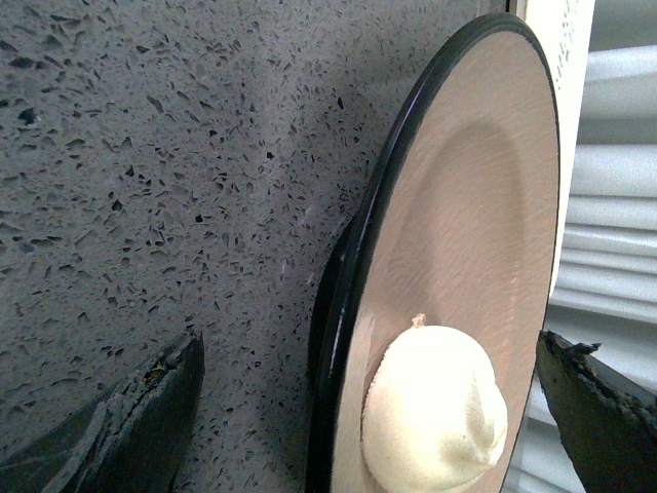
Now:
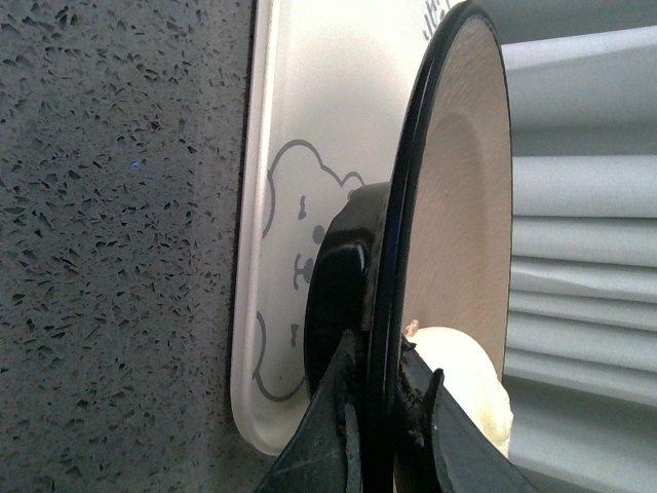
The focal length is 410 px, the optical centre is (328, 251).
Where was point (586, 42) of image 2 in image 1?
out of view
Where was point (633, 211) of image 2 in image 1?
out of view
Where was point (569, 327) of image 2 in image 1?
out of view
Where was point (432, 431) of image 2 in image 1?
on the gripper
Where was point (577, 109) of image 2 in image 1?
out of view
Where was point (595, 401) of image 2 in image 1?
out of view
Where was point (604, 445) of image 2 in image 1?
out of view
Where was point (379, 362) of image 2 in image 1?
on the gripper
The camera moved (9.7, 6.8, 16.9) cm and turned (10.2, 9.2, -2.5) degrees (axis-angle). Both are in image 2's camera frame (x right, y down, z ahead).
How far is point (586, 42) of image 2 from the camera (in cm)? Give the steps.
In image 1: out of view, so can't triangulate
Depth by eye: about 33.4 cm
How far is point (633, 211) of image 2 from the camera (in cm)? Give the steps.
In image 1: out of view, so can't triangulate
Depth by eye: about 31.8 cm
